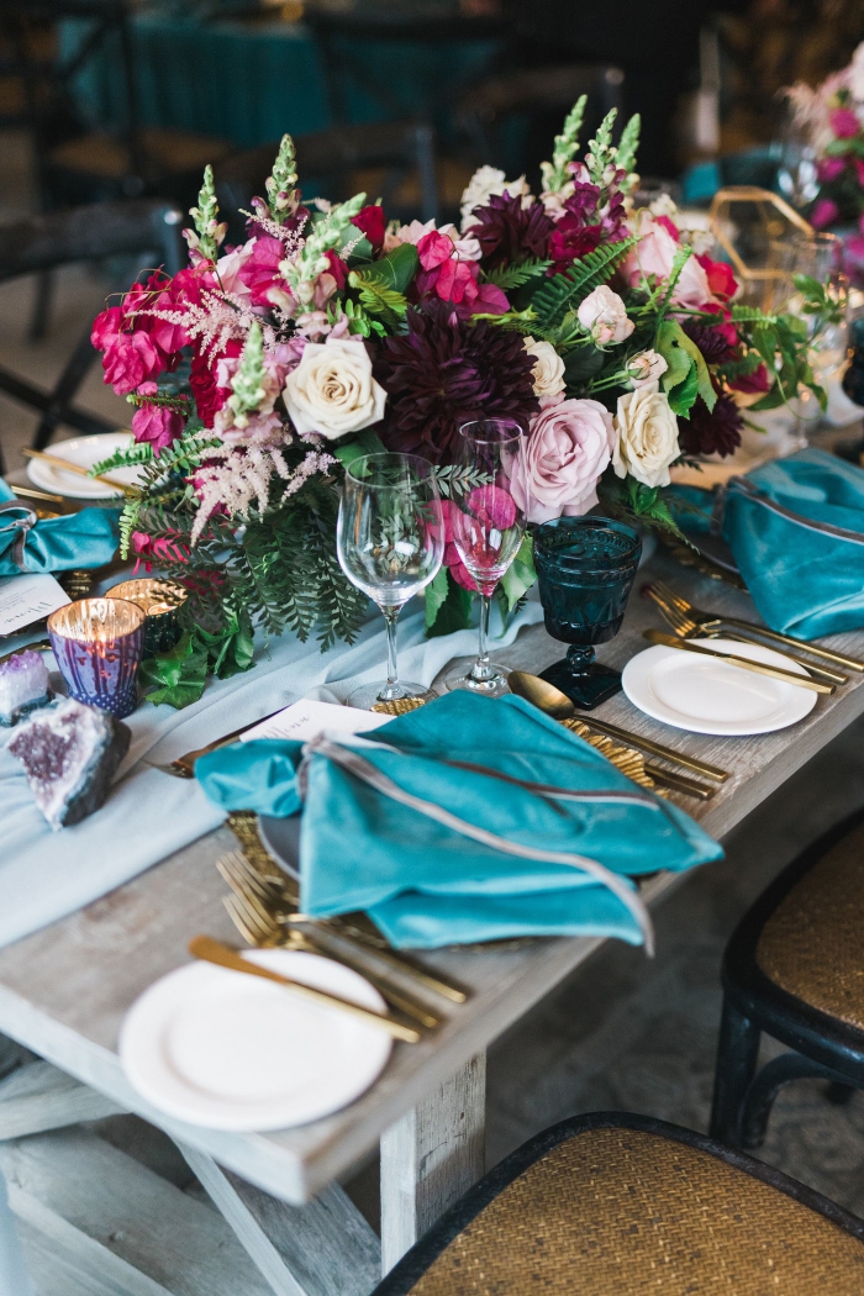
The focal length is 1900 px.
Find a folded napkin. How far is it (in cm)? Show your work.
Location: (464, 825)
Endpoints: (204, 785), (716, 855)
Span in the image = sqrt((716 - 204)^2 + (855 - 785)^2) = 517 px
True span ≈ 32.8 cm
Depth = focal length * true span / span in the image = 1900 * 32.8 / 517 = 120.5 cm
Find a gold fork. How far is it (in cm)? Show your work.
Location: (289, 915)
Endpoints: (216, 863), (463, 1001)
Span in the image = sqrt((463 - 216)^2 + (1001 - 863)^2) = 283 px
True span ≈ 17.8 cm
Depth = focal length * true span / span in the image = 1900 * 17.8 / 283 = 119.5 cm
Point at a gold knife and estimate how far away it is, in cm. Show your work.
Location: (296, 988)
Endpoints: (190, 941), (419, 1037)
Span in the image = sqrt((419 - 190)^2 + (1037 - 941)^2) = 248 px
True span ≈ 14.8 cm
Depth = focal length * true span / span in the image = 1900 * 14.8 / 248 = 113.4 cm
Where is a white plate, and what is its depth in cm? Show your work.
Location: (252, 1043)
Endpoints: (120, 1048), (389, 1038)
Span in the image = sqrt((389 - 120)^2 + (1048 - 1038)^2) = 269 px
True span ≈ 15.4 cm
Depth = focal length * true span / span in the image = 1900 * 15.4 / 269 = 108.8 cm
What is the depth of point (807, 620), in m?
1.527
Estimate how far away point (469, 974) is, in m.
1.151
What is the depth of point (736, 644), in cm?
150.4
